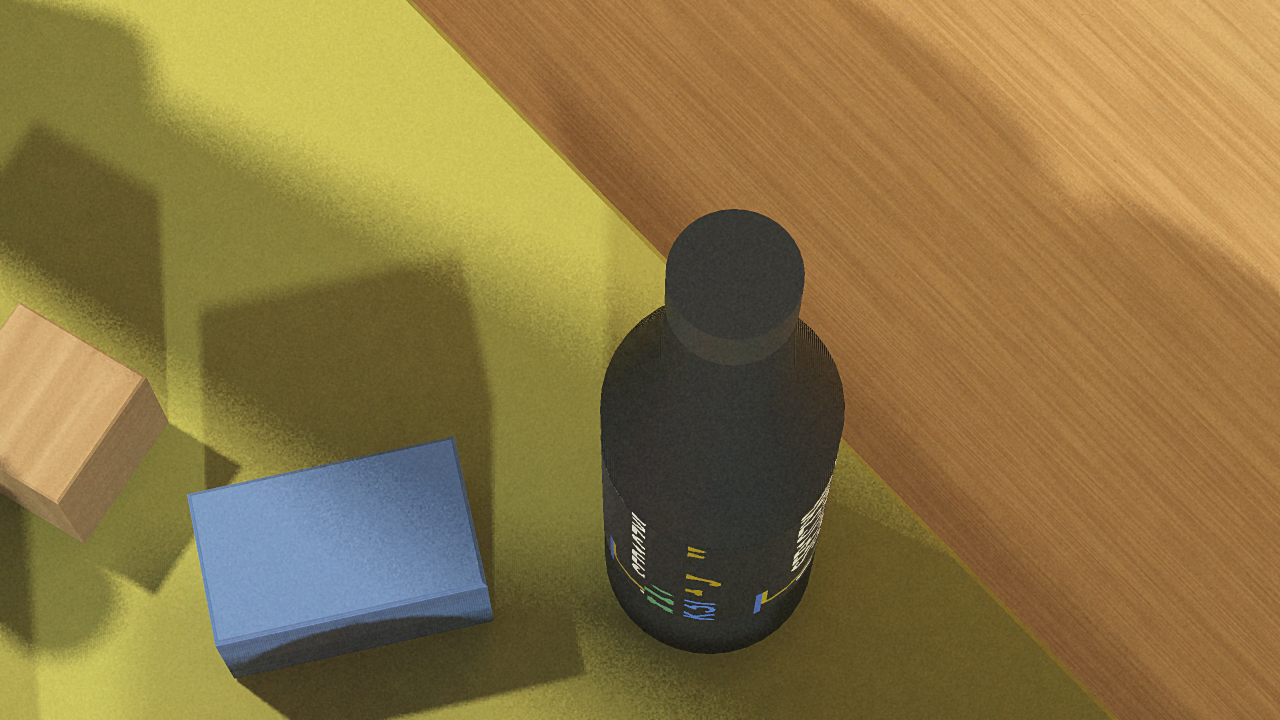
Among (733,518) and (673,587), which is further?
(673,587)

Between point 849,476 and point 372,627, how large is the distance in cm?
14.7

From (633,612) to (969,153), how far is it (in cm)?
27.6

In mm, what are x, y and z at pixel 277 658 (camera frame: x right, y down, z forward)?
(-102, 84, 826)

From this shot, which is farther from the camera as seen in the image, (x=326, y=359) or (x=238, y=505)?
(x=326, y=359)

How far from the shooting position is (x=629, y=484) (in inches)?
28.12

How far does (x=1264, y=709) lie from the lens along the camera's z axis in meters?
1.198

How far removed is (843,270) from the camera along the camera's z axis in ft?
4.068

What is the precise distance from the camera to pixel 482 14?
1410 mm

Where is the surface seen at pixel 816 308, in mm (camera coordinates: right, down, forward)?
(79, -23, 1308)

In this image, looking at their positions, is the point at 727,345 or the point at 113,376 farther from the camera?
the point at 113,376

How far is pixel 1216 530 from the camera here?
1.099 meters

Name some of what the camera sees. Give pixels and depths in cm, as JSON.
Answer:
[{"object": "block", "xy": [69, 423], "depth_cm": 81.7}]

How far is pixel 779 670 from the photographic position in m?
0.839

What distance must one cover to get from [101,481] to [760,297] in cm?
27.6

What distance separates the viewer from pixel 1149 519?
115.0 centimetres

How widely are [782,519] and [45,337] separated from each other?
0.761ft

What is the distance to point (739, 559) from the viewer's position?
742 mm
